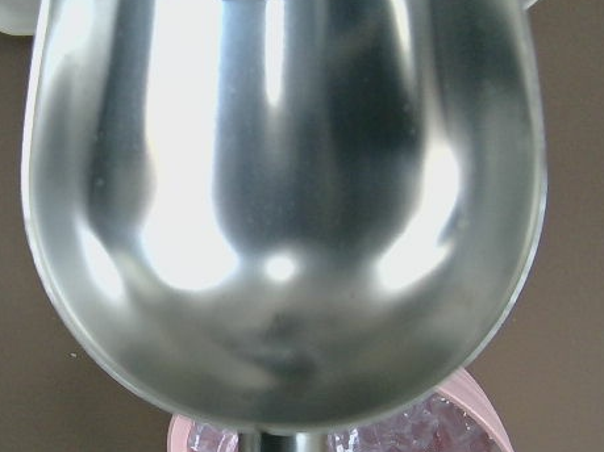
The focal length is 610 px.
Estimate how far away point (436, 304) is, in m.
0.140
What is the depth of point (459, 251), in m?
0.142
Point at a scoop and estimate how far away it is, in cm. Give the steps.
Pixel: (284, 191)
Endpoints: (57, 308), (508, 308)
Size in pixels = 508 − 57 = 451 px
True size ≈ 10.1 cm
Distance = focal length × true size / size in pixels = 610 × 10.1 / 451 = 13.7 cm
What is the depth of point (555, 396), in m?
0.371
